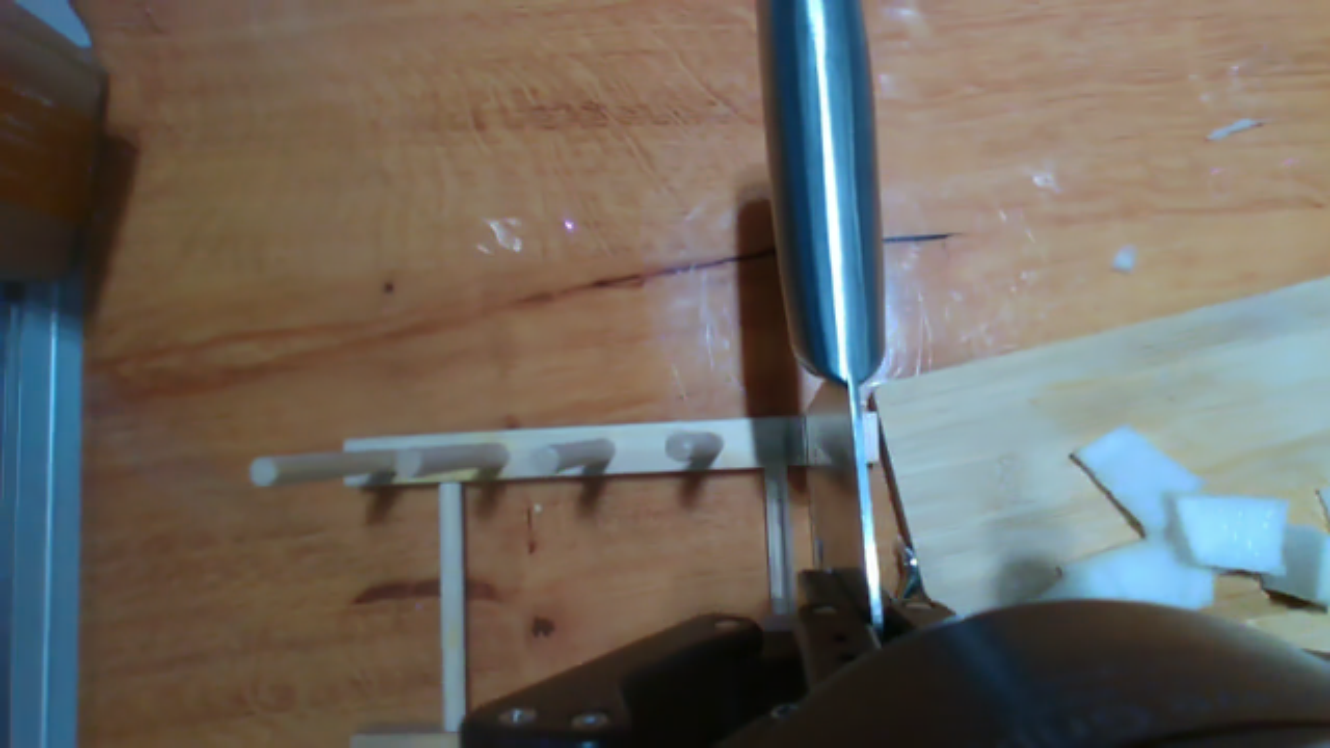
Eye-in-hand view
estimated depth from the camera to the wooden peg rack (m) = 0.367
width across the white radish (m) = 0.025
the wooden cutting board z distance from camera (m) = 0.349
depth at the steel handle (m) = 0.178
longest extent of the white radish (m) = 0.036
